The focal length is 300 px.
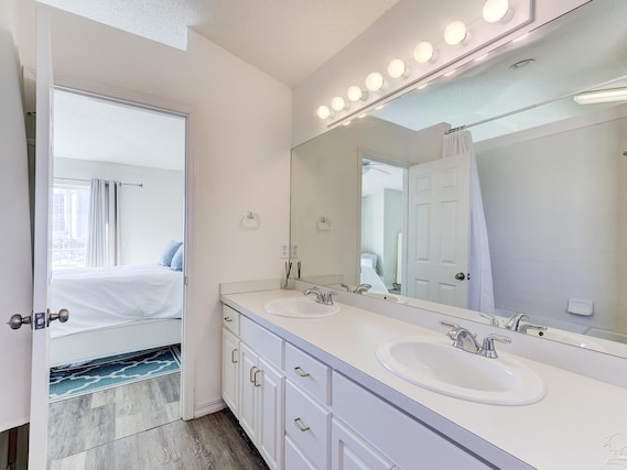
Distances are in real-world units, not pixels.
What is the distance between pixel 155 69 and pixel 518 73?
1.90 meters

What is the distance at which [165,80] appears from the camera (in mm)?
1842

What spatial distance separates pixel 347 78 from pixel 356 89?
0.51 feet

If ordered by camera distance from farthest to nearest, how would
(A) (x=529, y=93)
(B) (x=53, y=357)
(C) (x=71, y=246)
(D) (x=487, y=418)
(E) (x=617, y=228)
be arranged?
(C) (x=71, y=246), (B) (x=53, y=357), (A) (x=529, y=93), (E) (x=617, y=228), (D) (x=487, y=418)

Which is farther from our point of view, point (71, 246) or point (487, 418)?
point (71, 246)

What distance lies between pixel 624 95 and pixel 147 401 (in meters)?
2.92

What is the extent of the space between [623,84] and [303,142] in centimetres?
167

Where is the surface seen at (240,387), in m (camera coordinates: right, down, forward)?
(-0.42, 0.89, 1.74)

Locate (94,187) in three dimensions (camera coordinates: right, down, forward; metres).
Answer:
(-3.32, -0.72, 4.53)

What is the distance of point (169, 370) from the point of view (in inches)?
102

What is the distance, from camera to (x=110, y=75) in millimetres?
1676

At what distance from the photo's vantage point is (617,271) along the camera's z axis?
3.01ft

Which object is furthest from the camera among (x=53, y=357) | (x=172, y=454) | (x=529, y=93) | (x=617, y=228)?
(x=53, y=357)

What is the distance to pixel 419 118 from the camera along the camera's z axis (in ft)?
4.87

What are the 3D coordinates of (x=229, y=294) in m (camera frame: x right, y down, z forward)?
(-0.57, 0.40, 2.03)

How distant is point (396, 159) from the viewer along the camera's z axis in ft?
5.36

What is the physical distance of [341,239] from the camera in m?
2.02

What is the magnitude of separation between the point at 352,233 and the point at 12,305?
160cm

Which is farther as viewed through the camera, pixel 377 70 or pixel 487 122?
pixel 377 70

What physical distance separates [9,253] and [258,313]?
99cm

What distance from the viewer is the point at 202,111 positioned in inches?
77.3

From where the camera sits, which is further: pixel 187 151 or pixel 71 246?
pixel 71 246

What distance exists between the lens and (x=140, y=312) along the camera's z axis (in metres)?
2.84
